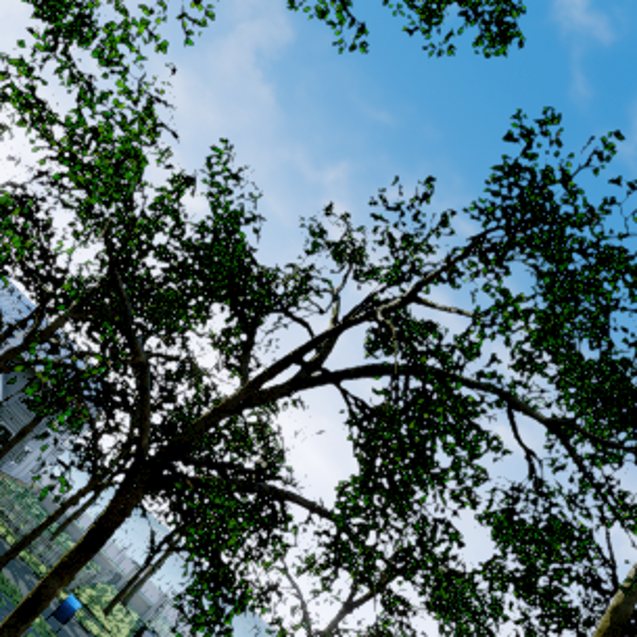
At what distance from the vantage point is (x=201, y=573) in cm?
1098

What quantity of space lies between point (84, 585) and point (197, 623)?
136ft

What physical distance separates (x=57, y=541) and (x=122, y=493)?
43.7 metres

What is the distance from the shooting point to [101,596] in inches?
2035

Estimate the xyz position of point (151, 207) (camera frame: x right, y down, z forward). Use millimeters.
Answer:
(-2422, -1741, 10121)

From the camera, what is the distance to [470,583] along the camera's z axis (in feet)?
50.9

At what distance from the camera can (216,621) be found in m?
10.7

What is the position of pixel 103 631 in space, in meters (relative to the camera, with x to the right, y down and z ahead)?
(-11.11, 16.07, 41.49)

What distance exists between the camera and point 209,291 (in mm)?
14384

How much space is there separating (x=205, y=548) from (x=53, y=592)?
348 centimetres

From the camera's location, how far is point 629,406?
24.9 meters

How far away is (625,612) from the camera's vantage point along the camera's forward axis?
25563 millimetres

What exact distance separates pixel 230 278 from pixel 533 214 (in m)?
6.54

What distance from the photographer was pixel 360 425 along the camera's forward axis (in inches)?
516

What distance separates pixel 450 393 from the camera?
50.6 ft

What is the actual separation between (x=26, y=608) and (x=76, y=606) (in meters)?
20.4

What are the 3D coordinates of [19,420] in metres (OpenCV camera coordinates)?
(-21.12, 6.54, 53.50)
